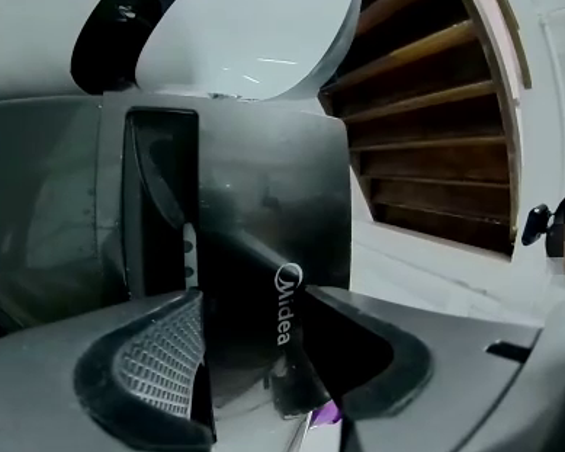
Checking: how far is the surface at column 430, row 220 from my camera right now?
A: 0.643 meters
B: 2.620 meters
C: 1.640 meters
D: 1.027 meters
C
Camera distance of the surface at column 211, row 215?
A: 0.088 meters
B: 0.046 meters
A
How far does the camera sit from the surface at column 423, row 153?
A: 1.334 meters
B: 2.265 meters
A
